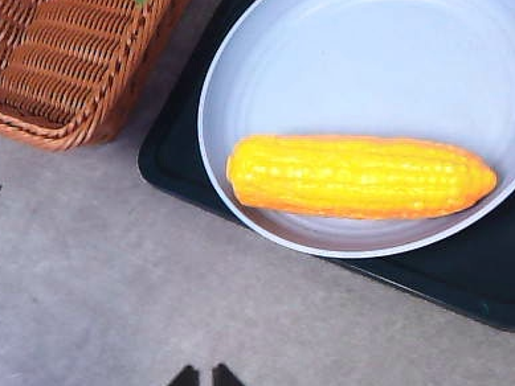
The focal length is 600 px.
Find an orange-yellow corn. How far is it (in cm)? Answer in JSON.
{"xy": [322, 175], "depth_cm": 30.7}
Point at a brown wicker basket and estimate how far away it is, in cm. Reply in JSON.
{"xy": [46, 69], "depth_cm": 46.9}
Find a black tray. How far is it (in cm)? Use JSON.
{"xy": [505, 272], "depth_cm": 29.8}
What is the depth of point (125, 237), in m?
0.398
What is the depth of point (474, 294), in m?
0.299
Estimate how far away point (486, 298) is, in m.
0.295
